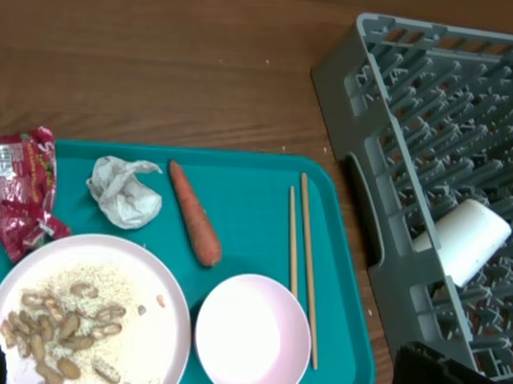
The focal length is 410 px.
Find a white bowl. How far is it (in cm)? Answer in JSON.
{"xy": [253, 335], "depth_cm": 43.1}
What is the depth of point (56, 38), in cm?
50.9
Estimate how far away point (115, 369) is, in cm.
38.4
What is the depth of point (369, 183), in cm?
51.4
